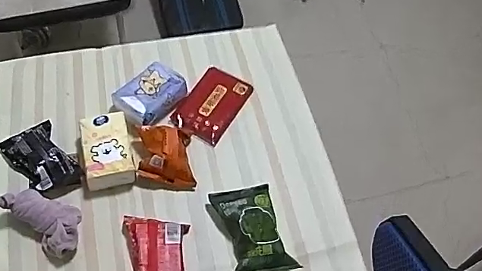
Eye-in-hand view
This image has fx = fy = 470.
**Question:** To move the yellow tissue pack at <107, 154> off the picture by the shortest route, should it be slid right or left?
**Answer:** Left.

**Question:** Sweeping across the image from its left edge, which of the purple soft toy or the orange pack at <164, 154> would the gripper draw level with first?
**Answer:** The purple soft toy.

